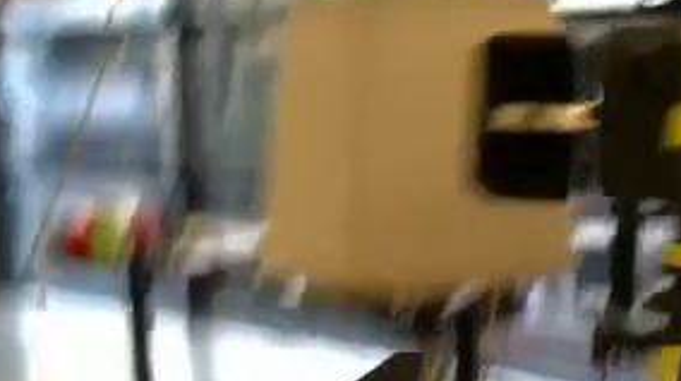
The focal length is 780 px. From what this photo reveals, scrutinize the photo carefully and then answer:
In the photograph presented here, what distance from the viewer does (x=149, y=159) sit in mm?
4425

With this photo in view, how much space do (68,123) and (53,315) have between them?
1.085 m

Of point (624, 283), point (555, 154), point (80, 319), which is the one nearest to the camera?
point (555, 154)

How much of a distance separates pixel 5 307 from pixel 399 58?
4.839 metres

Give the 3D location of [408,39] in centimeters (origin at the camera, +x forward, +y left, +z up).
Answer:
(52.3, -4.7, 9.9)

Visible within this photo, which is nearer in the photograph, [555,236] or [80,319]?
[555,236]

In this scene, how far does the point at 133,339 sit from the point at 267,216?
2.662m

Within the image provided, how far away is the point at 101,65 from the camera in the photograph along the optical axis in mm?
4493

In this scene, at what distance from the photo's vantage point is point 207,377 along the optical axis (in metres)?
3.748

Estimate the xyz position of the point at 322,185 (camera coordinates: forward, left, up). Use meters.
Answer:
(0.547, 0.010, 0.003)

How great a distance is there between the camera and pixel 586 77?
26.1cm

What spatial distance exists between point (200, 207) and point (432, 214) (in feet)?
12.735

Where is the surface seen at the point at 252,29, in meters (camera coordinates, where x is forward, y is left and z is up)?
(4.061, 0.409, 0.790)

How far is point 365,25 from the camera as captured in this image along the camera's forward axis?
527 millimetres

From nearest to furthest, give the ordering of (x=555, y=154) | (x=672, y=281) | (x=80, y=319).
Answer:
(x=672, y=281) < (x=555, y=154) < (x=80, y=319)

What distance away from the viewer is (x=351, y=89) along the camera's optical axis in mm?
532

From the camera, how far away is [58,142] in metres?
4.694

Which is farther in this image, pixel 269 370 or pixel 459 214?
pixel 269 370

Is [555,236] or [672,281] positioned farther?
[555,236]

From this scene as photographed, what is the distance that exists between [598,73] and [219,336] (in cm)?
397.1

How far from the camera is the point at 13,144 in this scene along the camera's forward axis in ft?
15.850

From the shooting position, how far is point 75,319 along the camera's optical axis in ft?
14.867

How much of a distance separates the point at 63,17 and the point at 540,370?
3155 mm
